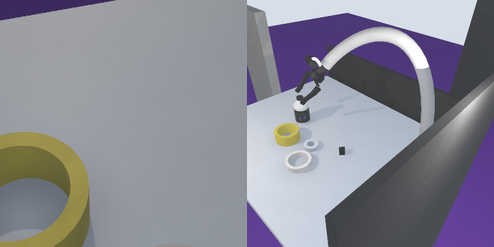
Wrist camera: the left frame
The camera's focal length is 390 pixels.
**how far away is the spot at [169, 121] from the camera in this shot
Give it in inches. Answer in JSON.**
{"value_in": 15.3}

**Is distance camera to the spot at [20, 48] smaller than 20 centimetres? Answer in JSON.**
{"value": false}

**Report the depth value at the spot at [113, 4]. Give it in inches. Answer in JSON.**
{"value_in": 19.9}

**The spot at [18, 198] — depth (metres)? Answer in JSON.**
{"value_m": 0.327}

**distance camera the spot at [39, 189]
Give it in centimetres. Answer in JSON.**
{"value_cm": 33.4}

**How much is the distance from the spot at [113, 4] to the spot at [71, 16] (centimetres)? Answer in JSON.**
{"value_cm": 5.9}

